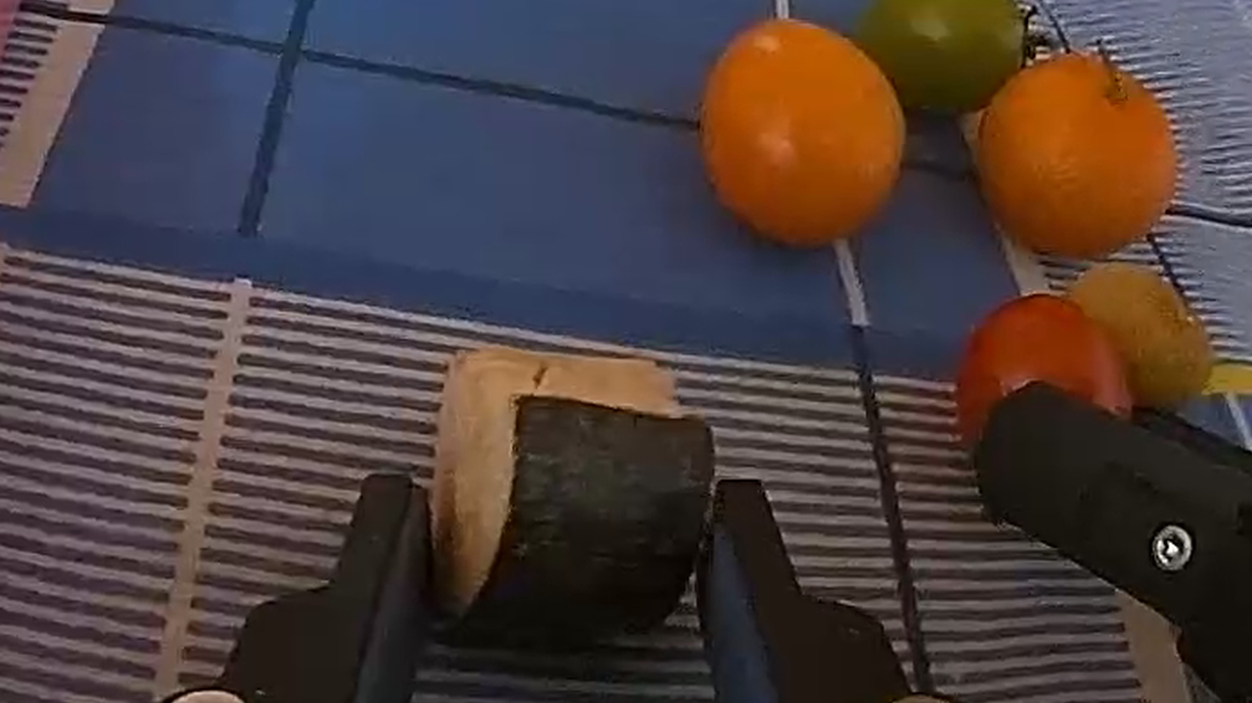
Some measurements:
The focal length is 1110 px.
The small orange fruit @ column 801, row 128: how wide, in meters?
About 0.033 meters, judging by the image.

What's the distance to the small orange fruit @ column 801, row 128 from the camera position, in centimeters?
Somewhere near 16.8 centimeters.

